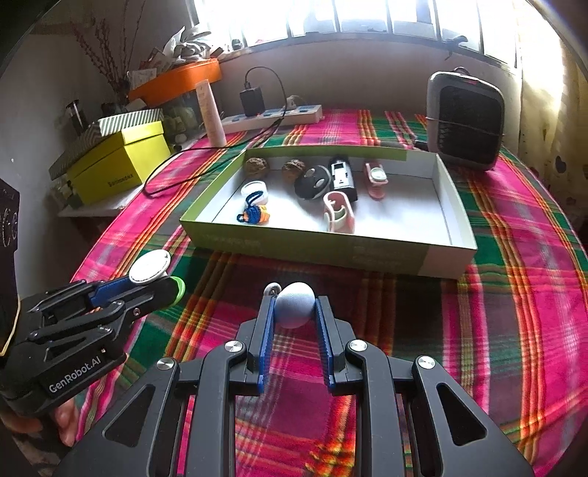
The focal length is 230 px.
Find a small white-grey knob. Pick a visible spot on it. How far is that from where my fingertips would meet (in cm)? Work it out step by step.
Where the fingertips would meet: at (294, 308), depth ≈ 12.9 cm
Small white-grey knob: at (295, 305), depth ≈ 11.0 cm
Ahead = object depth - fingertip depth = 11.0 - 12.9 = -1.9 cm
Right of the fingertips ≈ 0.0 cm
Down from the fingertips ≈ -0.7 cm
Straight-line distance = sqrt(ahead^2 + right^2 + down^2) = sqrt((-1.9)^2 + 0.0^2 + (-0.7)^2) = 2.0 cm
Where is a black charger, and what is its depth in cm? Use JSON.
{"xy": [251, 102], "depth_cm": 43.2}
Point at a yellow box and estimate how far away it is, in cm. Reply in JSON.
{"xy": [118, 165], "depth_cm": 34.7}
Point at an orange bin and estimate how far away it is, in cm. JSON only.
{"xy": [180, 79], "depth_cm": 39.9}
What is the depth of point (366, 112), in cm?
44.7
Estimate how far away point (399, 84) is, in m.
0.429
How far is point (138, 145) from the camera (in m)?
0.361
